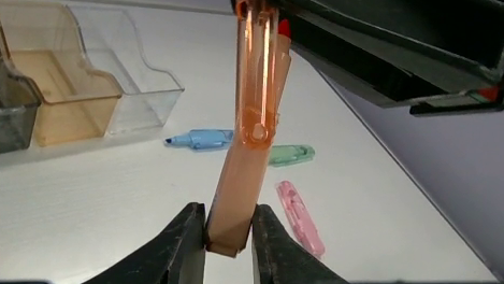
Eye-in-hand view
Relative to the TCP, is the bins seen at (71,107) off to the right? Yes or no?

no

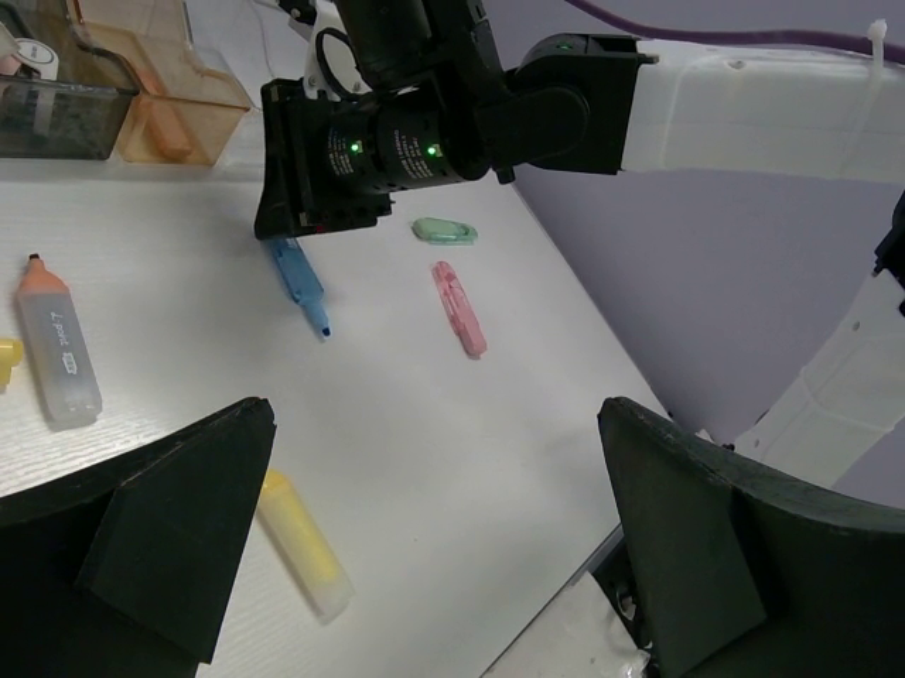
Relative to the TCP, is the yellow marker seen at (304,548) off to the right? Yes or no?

no

